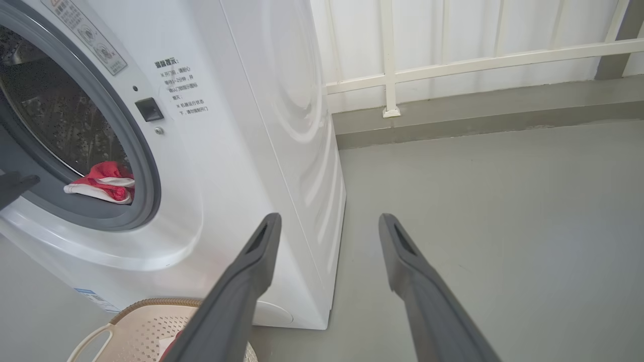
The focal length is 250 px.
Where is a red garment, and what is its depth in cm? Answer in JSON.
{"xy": [106, 184], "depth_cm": 41.1}
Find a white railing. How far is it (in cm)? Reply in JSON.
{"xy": [544, 58], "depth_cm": 80.7}
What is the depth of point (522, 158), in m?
0.72
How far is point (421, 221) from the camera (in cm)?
62.8
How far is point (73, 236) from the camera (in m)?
0.42
